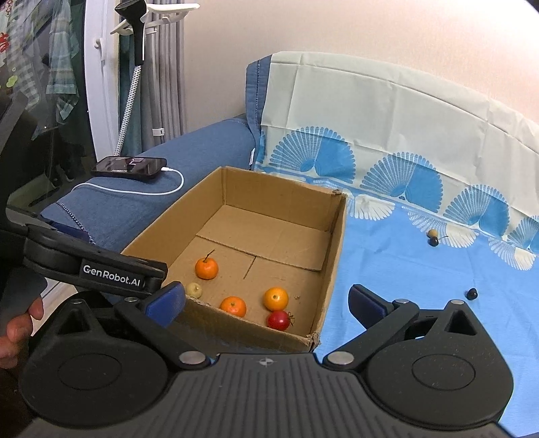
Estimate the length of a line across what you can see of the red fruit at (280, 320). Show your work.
Physical size ≈ 3.3 cm
Edges: (267, 316), (290, 323)
Size in pixels = √((290 − 267)² + (323 − 316)²) = 24 px
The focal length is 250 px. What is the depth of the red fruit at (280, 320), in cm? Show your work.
Depth = focal length × physical size / size in pixels = 250 × 3.3 / 24 = 34.4 cm
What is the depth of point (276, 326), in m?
0.335
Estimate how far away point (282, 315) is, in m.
0.340
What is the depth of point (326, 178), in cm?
76.5
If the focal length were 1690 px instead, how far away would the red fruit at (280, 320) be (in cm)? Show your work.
Depth = focal length × physical size / size in pixels = 1690 × 3.3 / 24 = 232.4 cm
